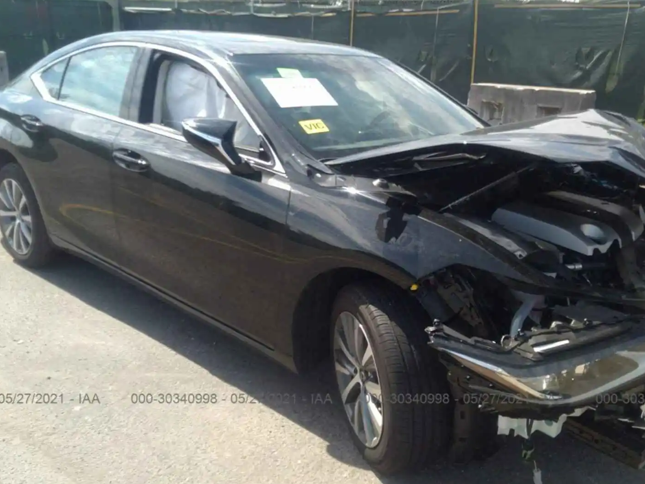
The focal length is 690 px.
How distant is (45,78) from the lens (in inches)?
184

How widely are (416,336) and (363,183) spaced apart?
25.5 inches

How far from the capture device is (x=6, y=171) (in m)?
4.82

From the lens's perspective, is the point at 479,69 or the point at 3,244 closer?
the point at 3,244

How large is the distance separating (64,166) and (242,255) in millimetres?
1671

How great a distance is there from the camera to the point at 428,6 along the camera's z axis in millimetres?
13051

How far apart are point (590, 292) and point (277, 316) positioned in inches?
51.7

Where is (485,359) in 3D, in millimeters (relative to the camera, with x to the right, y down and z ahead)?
(508, 368, 2127)

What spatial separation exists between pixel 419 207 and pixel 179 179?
1.33 m

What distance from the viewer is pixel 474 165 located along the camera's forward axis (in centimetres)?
265

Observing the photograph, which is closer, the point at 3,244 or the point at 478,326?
the point at 478,326

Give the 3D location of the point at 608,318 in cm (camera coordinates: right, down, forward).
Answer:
(98, 26, 231)

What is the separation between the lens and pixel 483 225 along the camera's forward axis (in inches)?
100

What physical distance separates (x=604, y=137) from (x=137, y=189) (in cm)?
229

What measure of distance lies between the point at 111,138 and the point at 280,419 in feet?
5.88

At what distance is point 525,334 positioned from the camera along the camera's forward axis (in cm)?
222

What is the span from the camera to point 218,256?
10.6ft

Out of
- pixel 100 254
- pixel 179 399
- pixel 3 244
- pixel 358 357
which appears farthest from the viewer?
pixel 3 244

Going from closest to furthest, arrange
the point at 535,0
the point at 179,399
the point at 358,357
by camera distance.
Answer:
the point at 358,357, the point at 179,399, the point at 535,0

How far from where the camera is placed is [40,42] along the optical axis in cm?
1763

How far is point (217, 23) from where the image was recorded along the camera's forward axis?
52.7ft

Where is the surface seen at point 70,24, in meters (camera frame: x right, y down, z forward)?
(-6.41, -5.55, 17.73)

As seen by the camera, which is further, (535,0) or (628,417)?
(535,0)
